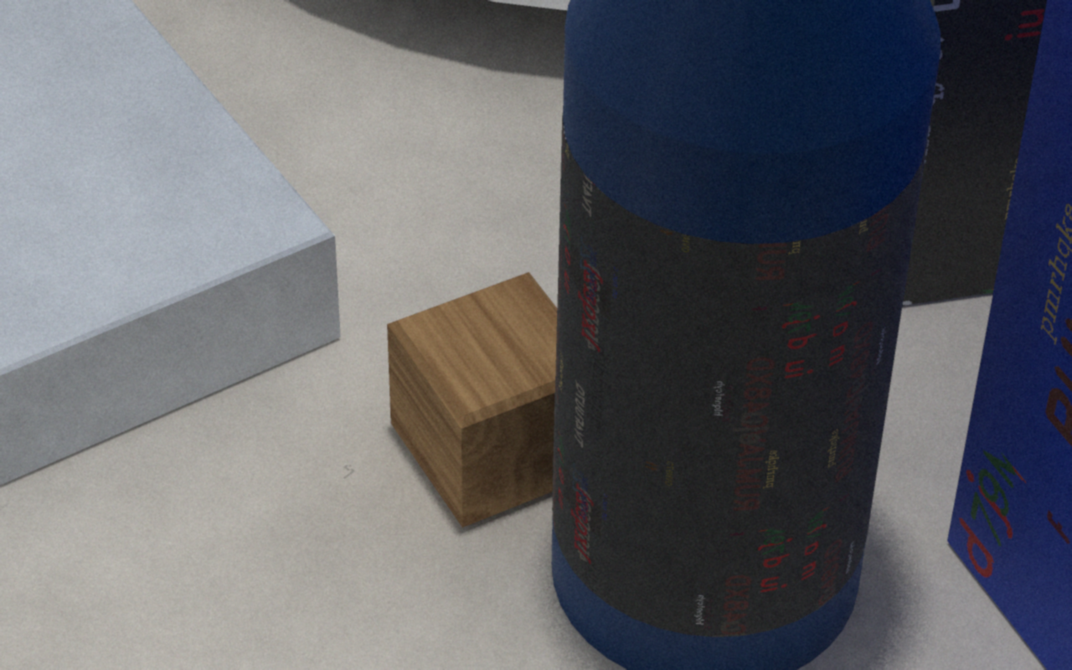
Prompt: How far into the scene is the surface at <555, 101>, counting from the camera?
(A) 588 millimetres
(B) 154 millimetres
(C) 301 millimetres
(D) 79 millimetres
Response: A

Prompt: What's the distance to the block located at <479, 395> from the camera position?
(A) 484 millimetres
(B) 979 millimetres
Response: A

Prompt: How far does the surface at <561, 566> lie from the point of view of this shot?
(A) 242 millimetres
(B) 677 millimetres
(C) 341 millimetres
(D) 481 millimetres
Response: D

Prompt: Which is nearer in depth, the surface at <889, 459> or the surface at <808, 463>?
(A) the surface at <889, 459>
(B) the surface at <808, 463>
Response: B

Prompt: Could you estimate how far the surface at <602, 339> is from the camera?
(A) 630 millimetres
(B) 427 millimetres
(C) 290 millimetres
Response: B

